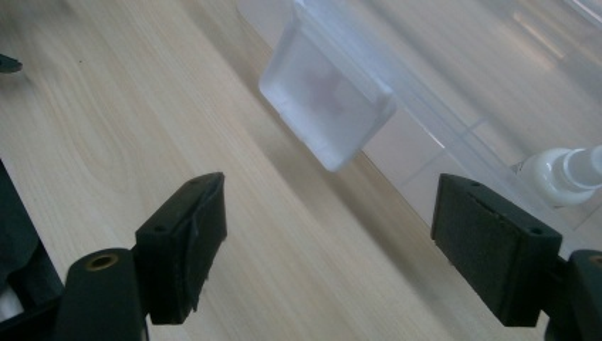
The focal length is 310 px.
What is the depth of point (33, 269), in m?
0.262
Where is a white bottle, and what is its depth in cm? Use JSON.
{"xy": [561, 172], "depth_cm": 15.0}
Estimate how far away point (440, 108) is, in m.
0.226
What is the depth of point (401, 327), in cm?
18.9
